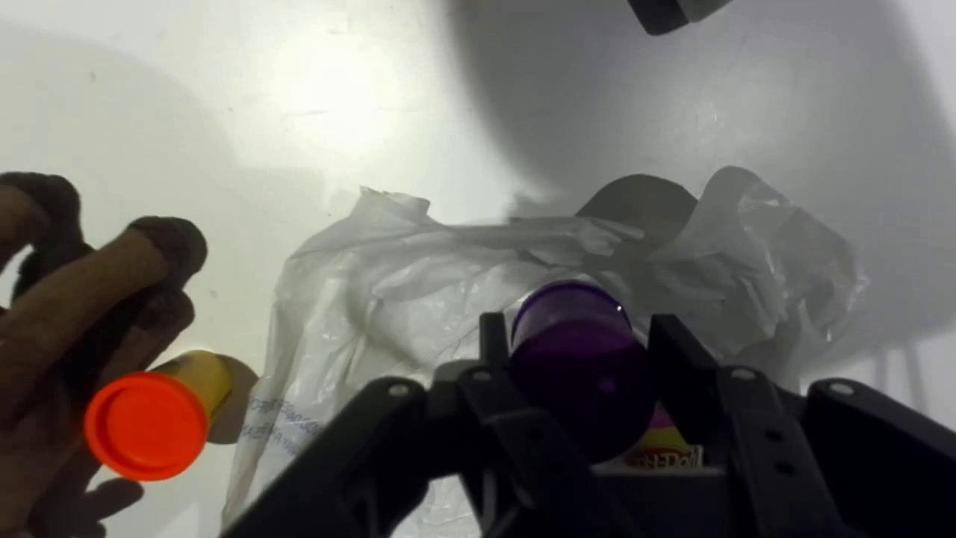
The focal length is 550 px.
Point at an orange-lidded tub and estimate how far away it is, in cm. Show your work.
Location: (153, 426)
Edges: (112, 382), (208, 435)
Span in pixels = √((208 - 112)² + (435 - 382)²) = 110 px
Real span ≈ 4.7 cm
Depth = focal length · real span / span in pixels = 550 · 4.7 / 110 = 23.5 cm
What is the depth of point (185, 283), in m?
0.288
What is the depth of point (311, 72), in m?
0.267
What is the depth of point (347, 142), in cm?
27.5
